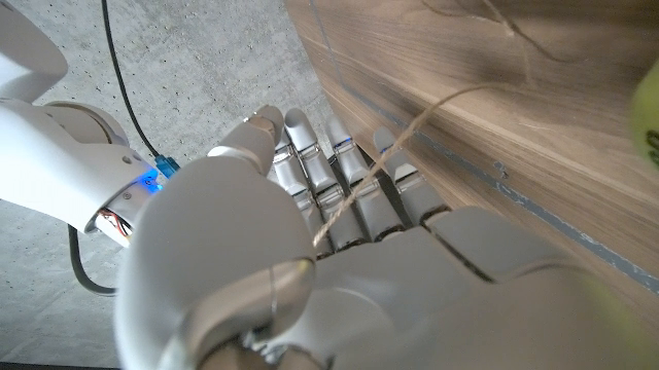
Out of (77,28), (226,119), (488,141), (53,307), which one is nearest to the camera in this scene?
(488,141)

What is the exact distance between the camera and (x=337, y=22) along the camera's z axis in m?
0.413

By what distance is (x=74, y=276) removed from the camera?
80.3cm

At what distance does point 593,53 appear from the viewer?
136mm

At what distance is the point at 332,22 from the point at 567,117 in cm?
39.3

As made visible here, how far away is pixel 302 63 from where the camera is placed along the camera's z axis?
72.3 centimetres

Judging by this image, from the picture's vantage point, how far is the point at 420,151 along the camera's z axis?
0.408 m

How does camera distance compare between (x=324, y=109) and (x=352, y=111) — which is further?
(x=324, y=109)

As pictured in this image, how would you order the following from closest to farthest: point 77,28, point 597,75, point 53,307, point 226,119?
1. point 597,75
2. point 77,28
3. point 226,119
4. point 53,307

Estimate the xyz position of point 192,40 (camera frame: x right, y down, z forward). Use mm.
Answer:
(-339, -355, 586)

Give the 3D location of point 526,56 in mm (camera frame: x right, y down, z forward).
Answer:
(149, -92, 169)

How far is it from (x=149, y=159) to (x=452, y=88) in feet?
2.639

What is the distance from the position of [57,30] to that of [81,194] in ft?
1.920

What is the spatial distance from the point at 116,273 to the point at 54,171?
0.962 meters

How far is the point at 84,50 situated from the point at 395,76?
687 mm

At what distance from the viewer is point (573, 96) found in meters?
0.158

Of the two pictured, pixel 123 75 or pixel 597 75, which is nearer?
pixel 597 75

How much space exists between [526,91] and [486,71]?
37 millimetres

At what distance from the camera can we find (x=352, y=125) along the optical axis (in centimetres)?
72.2

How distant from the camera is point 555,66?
157 mm

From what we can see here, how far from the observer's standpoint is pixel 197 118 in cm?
68.8

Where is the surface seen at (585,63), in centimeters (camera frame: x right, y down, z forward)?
(16.1, -7.3, 14.2)

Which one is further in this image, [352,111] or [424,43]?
[352,111]
